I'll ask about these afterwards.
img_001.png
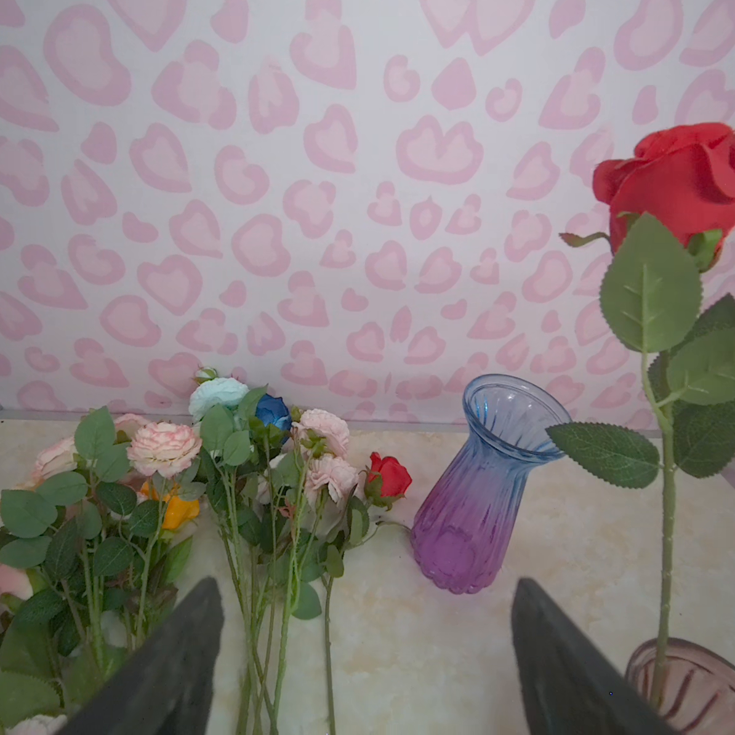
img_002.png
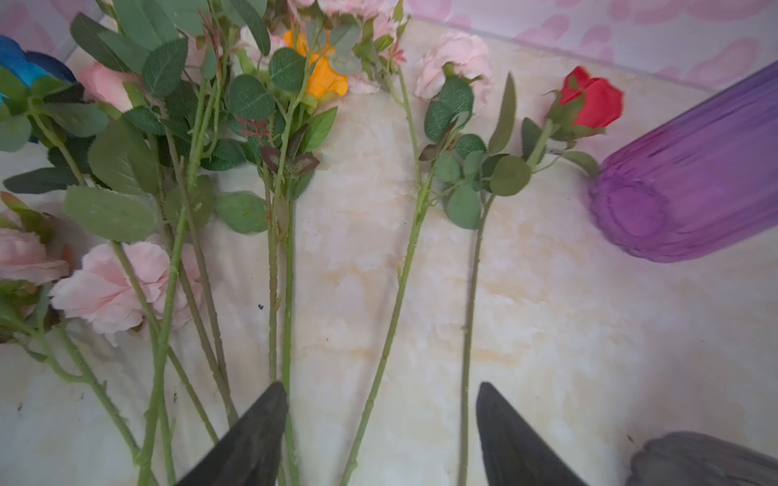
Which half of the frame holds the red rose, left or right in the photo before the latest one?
Right
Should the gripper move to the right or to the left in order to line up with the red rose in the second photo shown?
Right
